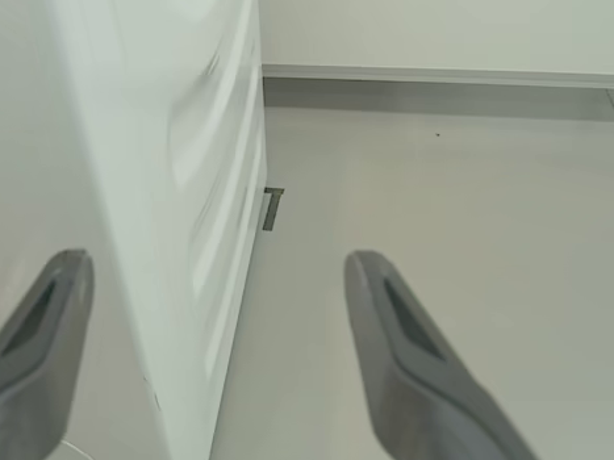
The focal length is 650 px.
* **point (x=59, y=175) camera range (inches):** 10.2
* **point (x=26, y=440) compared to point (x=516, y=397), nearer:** point (x=26, y=440)
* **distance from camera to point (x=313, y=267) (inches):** 28.3
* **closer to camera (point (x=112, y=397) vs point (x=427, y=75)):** point (x=112, y=397)
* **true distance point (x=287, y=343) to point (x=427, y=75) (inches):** 17.6
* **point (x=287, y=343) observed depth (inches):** 25.0
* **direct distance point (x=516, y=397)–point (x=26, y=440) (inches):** 22.4
